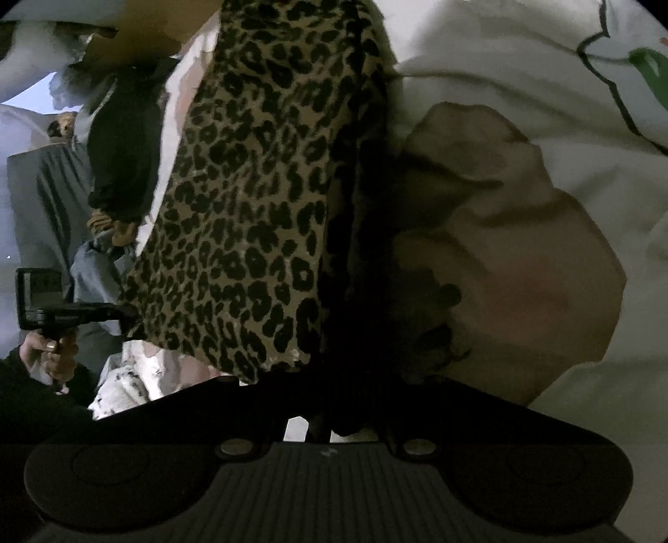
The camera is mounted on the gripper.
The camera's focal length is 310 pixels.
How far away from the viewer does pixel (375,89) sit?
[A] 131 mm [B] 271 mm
A
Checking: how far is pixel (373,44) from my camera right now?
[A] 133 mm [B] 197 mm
A
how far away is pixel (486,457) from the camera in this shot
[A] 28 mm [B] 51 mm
B
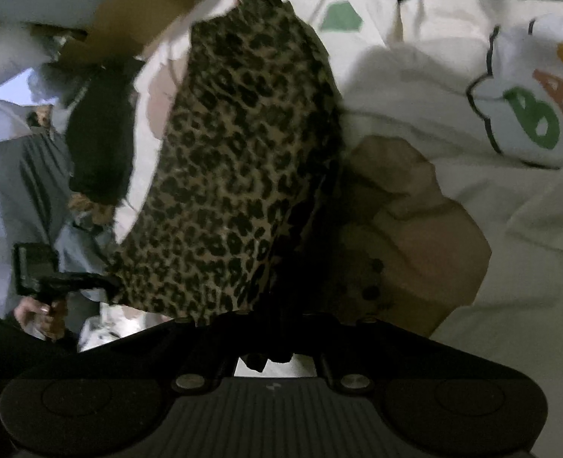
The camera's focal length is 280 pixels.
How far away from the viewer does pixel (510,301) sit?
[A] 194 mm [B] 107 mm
B
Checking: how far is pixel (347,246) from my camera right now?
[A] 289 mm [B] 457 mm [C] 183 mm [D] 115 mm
C
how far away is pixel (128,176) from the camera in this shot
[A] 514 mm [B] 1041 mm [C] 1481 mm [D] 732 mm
A
